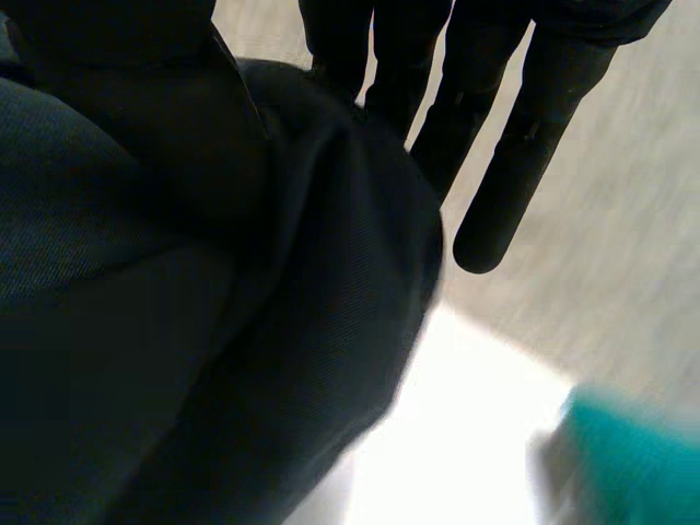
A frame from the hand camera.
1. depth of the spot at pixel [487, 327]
About 62.9 centimeters.
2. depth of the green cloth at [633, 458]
About 25.5 centimeters.
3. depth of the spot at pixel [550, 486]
About 32.9 centimeters.
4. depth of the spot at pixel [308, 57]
About 61.5 centimeters.
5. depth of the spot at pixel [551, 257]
About 58.7 centimeters.
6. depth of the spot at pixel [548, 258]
About 58.8 centimeters.
